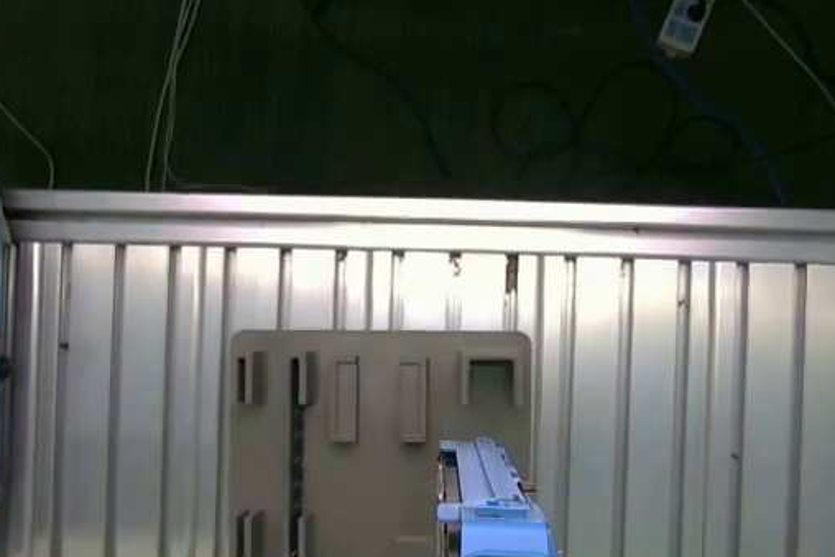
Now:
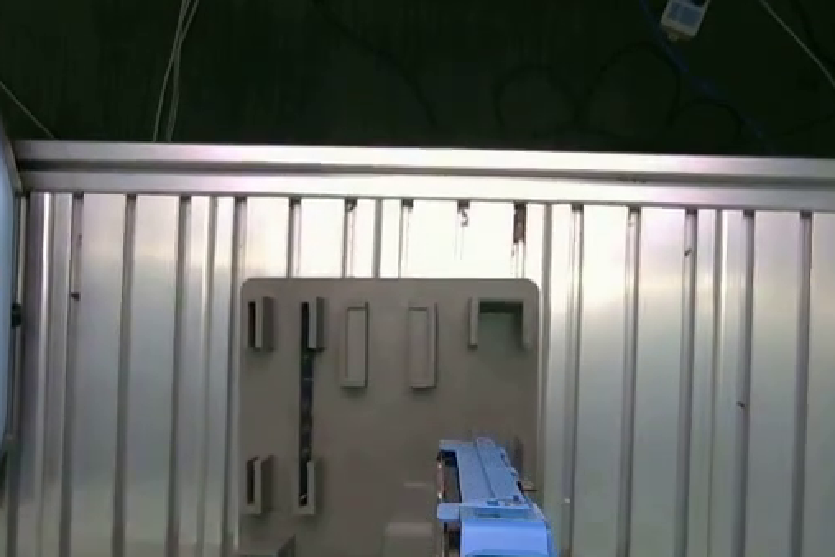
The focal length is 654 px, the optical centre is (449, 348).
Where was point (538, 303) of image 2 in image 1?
[530, 357]
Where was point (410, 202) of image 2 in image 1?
[401, 254]
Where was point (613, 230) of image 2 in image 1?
[606, 282]
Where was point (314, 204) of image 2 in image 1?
[305, 255]
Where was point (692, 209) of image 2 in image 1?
[686, 260]
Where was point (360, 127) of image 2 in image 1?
[357, 145]
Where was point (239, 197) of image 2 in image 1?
[229, 248]
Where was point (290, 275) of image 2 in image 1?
[280, 327]
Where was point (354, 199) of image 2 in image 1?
[344, 250]
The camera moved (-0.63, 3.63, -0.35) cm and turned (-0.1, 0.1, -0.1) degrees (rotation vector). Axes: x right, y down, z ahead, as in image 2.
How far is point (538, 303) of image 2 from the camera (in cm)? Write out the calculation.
In image 1: (530, 357)
Lens distortion: small
Without the rotation = (530, 357) rotated by (0.1, -0.1, 0.1) degrees = (529, 356)
Parallax in y = 356 − 303 = 53 px
Pixels from centre = 356 − 348 = 8 px
Depth = (focal length × move down − pixels from centre × move ahead) / parallax = (654 × 3.63 − 8 × (-0.35)) / 53 = (2374.02 − (-2.8)) / 53 = 2376.82 / 53 = 44.8 cm
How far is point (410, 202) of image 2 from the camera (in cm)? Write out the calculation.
In image 1: (401, 254)
Lens distortion: small
Without the rotation = (401, 254) rotated by (0.1, -0.1, 0.1) degrees = (400, 253)
Parallax in y = 253 − 202 = 51 px
Pixels from centre = 253 − 348 = -95 px
Depth = (focal length × move down − pixels from centre × move ahead) / parallax = (654 × 3.63 − (-95) × (-0.35)) / 51 = (2374.02 − 33.25) / 51 = 2340.77 / 51 = 45.9 cm
